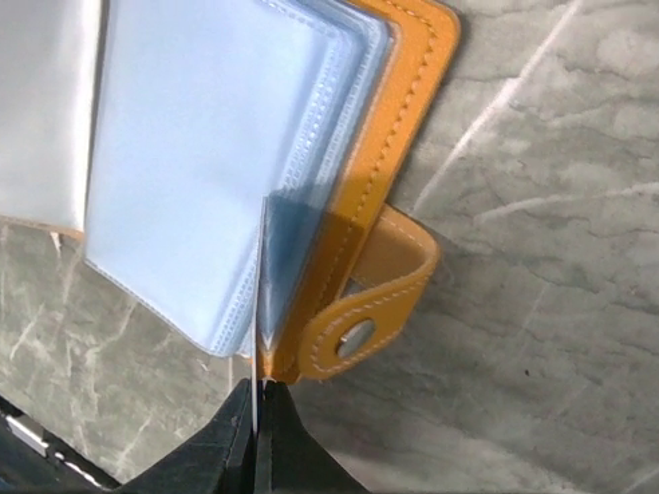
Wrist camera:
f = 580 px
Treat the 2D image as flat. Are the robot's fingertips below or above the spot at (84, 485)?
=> Above
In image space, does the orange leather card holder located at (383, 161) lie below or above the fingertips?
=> Above
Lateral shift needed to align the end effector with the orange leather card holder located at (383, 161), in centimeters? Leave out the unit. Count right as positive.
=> 2.7
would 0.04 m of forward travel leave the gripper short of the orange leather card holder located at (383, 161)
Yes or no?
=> No
